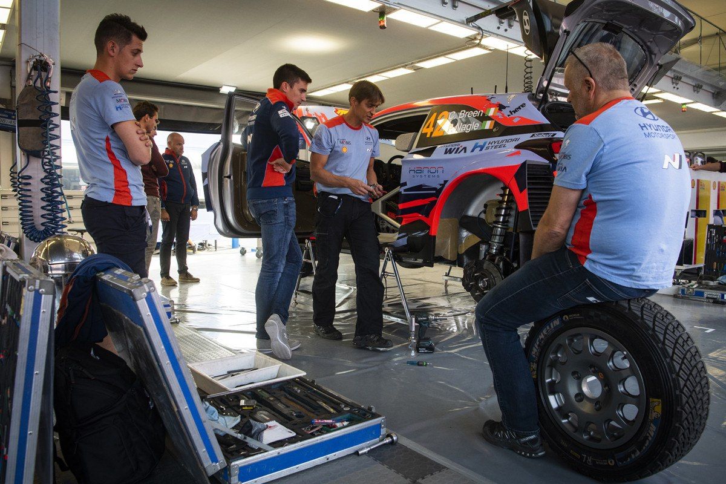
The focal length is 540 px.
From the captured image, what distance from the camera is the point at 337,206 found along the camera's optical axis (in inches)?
140

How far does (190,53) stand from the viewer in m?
9.47

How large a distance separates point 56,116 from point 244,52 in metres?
6.57

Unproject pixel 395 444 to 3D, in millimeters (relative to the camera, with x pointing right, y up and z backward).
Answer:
(130, -800, -2121)

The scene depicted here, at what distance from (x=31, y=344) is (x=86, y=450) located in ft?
1.53

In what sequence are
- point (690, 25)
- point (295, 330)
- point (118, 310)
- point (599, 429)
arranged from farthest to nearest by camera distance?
1. point (295, 330)
2. point (690, 25)
3. point (599, 429)
4. point (118, 310)

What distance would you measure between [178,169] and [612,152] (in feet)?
18.1

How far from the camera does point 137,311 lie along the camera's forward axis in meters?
1.39

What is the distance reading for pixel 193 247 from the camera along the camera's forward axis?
1087 centimetres

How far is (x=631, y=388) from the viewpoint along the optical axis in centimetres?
235

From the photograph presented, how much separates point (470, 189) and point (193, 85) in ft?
31.6

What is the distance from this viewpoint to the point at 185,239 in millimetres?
6723

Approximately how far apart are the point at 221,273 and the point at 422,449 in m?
5.70

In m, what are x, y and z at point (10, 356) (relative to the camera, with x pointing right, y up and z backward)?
(-0.94, -0.30, -1.43)

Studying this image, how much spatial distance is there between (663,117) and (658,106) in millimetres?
1417

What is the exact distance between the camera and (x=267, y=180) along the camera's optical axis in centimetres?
338

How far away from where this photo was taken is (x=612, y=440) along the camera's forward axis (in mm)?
1837

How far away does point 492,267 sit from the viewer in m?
3.61

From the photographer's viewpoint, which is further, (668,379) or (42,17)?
(42,17)

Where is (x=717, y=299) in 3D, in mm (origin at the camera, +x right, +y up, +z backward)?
(3407, -556, -5160)

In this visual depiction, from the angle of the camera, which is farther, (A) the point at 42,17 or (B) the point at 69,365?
(A) the point at 42,17

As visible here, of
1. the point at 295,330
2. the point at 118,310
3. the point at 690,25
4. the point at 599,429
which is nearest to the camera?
the point at 118,310
